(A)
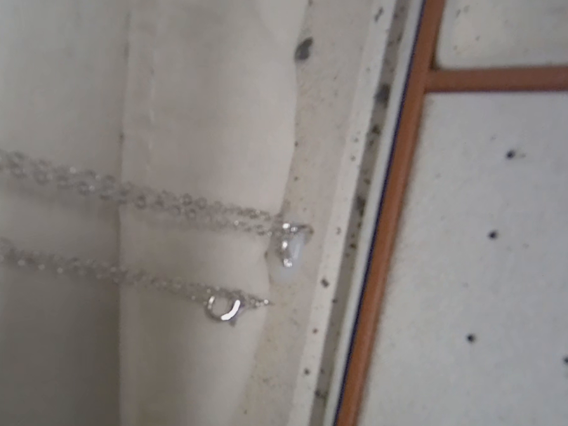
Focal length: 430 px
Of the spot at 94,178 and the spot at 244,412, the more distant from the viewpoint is the spot at 244,412.
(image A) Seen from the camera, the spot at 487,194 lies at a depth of 93 mm.
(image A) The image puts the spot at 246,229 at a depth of 91 mm.
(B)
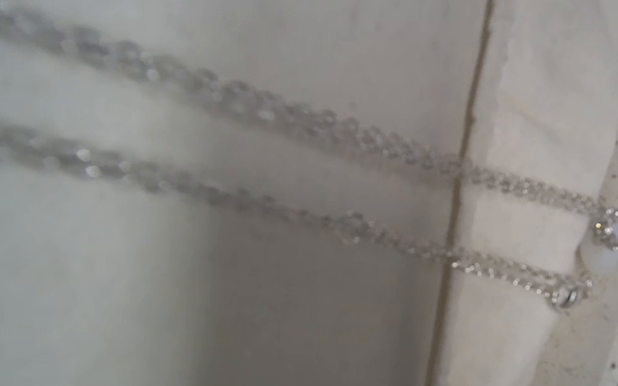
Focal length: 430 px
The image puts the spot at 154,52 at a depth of 57 mm.
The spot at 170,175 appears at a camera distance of 60 mm.
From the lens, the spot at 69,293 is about 58 mm away.
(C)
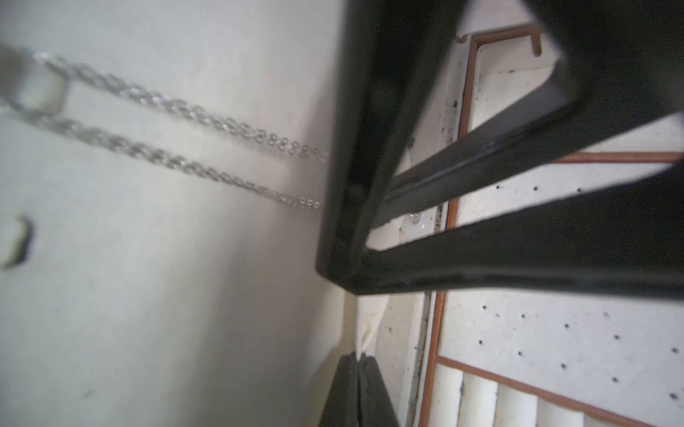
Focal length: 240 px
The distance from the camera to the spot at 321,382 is 107 mm.
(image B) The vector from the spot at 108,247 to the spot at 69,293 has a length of 7 mm.
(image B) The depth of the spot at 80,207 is 58 mm.
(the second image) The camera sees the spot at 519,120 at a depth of 76 mm.
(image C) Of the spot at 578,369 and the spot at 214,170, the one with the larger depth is the spot at 578,369.
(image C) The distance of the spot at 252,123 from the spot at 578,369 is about 137 mm.
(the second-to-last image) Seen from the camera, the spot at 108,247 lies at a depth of 59 mm.
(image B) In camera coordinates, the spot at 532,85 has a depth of 76 mm.
